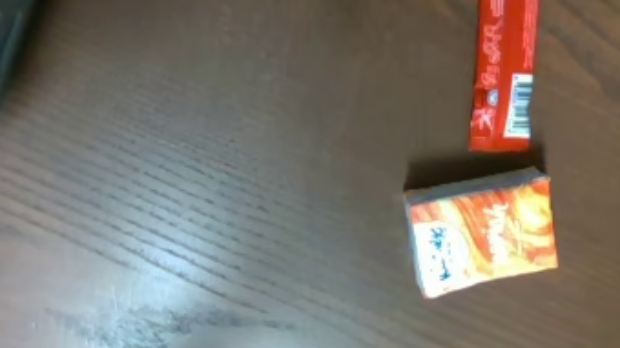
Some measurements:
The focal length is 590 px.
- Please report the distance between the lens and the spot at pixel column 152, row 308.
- 32 centimetres
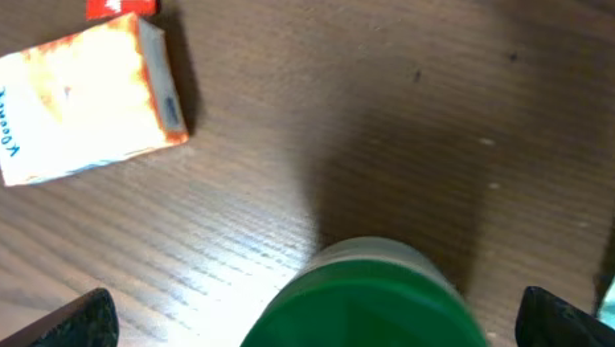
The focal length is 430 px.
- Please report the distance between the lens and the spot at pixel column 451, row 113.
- 17 centimetres
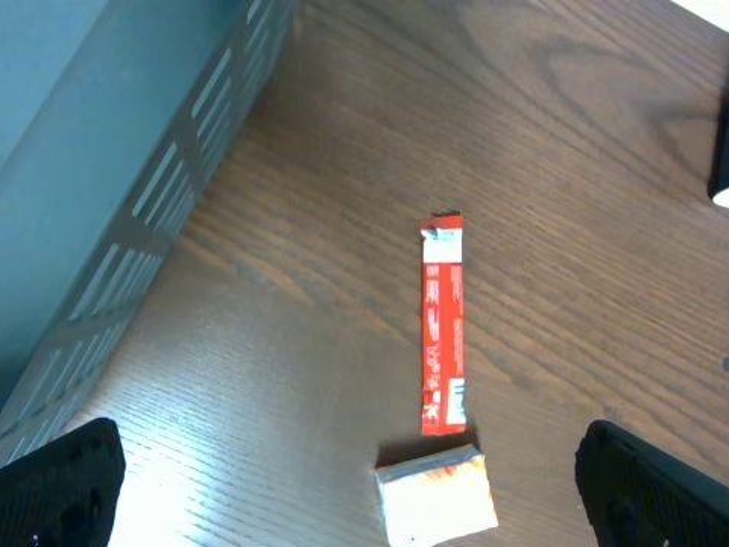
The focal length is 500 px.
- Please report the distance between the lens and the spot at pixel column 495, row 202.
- 38 centimetres
